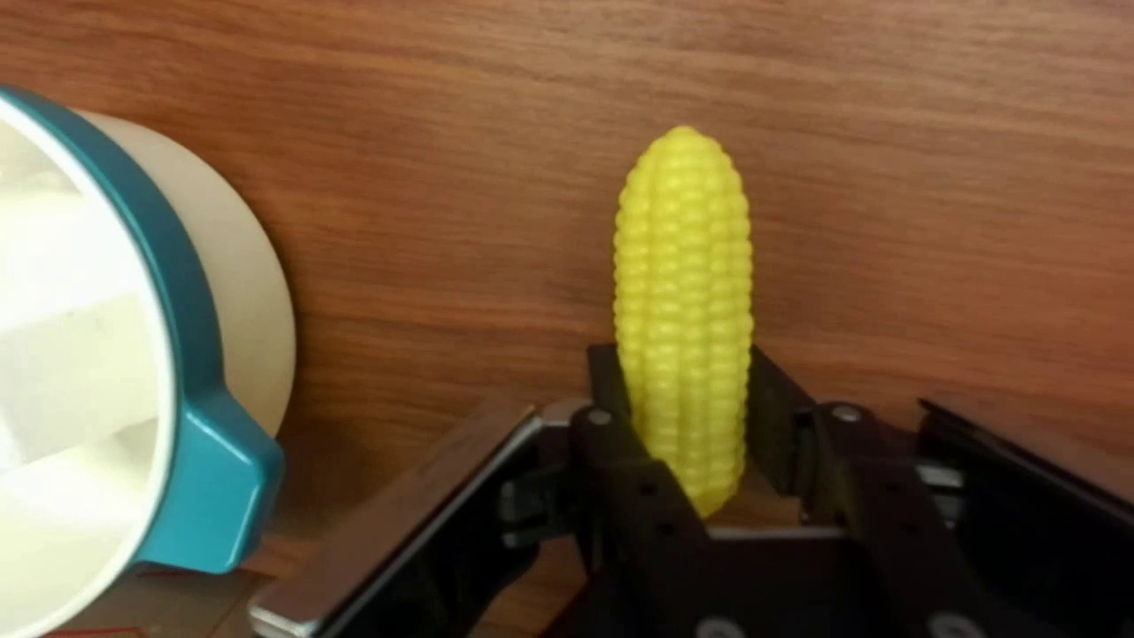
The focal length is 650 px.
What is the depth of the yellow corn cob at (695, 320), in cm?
15.3
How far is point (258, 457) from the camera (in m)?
0.14
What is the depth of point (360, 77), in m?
0.18
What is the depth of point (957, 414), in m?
0.13
